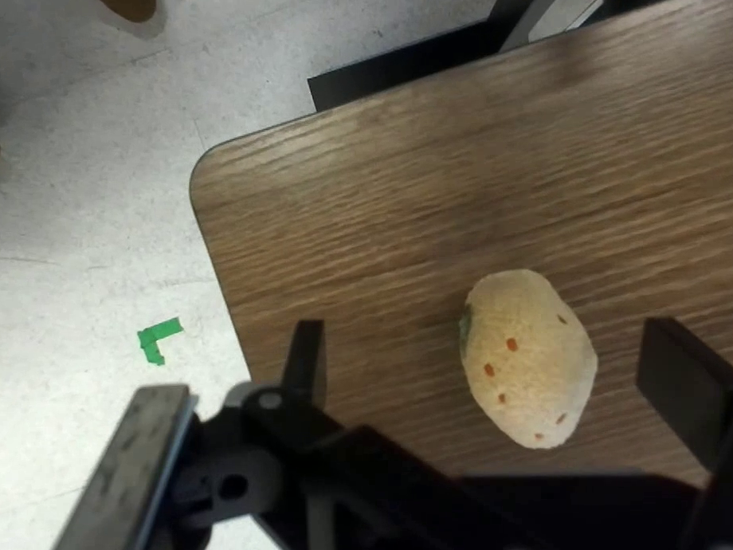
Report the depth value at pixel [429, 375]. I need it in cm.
About 19.8 cm
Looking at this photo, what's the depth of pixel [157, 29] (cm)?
About 85.2 cm
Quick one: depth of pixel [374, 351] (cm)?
About 19.9 cm
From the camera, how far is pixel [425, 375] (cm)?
About 19.8 cm
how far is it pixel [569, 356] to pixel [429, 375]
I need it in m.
About 0.055 m
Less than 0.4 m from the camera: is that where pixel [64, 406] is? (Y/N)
N
